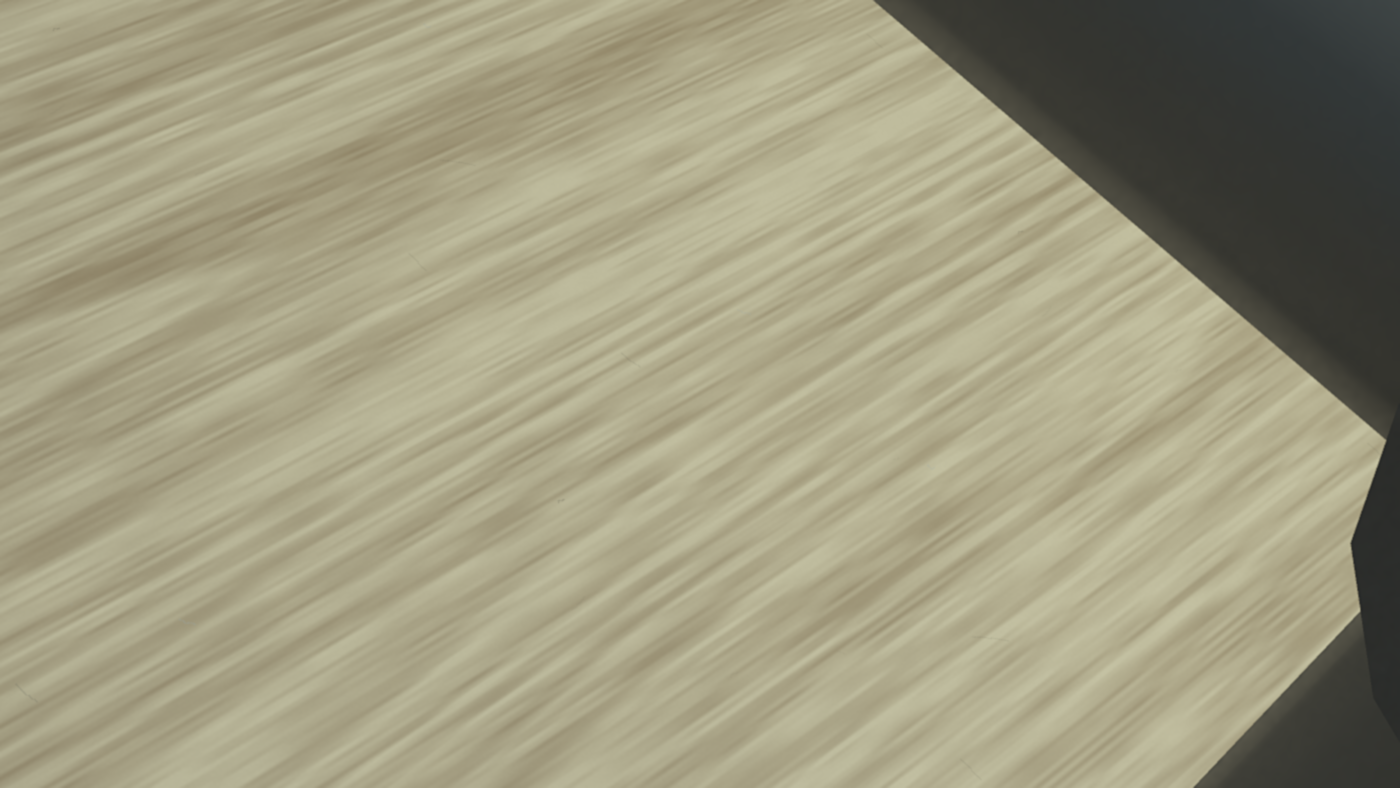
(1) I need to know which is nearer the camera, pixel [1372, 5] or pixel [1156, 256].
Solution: Pixel [1372, 5].
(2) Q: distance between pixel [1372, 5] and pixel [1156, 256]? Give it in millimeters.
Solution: About 554 millimeters.
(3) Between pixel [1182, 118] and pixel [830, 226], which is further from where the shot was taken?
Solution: Pixel [830, 226].
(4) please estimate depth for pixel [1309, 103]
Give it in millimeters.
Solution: About 309 millimeters.
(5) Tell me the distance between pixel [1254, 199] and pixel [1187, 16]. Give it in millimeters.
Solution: About 22 millimeters.
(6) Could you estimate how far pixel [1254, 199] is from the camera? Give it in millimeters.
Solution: About 316 millimeters.
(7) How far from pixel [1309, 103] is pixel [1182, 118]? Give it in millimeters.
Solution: About 17 millimeters.
